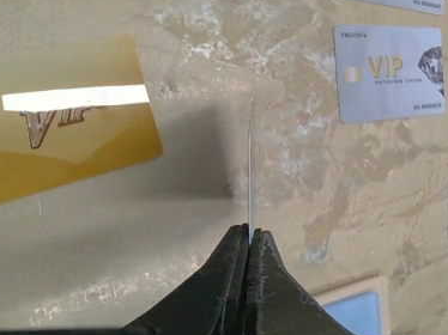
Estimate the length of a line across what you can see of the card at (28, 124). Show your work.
Real span ≈ 5.3 cm
Edges: (9, 54), (46, 189)
Span in pixels = √((46 - 9)² + (189 - 54)²) = 140 px
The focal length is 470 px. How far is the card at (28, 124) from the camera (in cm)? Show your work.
Depth = focal length × real span / span in pixels = 470 × 5.3 / 140 = 17.8 cm
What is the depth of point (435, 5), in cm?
29.0
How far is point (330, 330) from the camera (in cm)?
7.4
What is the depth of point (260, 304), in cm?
8.6
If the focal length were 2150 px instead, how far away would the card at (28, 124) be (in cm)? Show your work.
Depth = focal length × real span / span in pixels = 2150 × 5.3 / 140 = 81.4 cm
